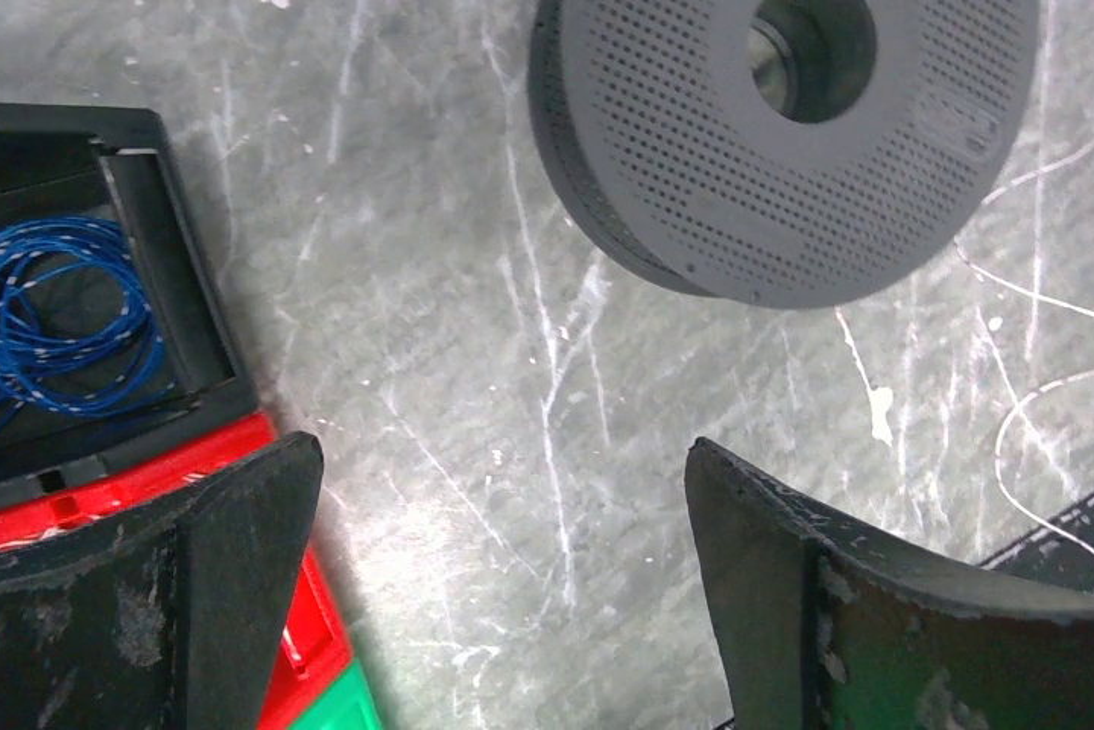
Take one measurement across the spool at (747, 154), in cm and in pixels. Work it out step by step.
True size ~ 19.6 cm
Opposite edges: (541, 154), (1008, 154)
Apparent size = 1008 - 541 = 467 px
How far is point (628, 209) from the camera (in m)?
0.244
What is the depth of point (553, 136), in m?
0.288
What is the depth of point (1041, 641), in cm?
4.7
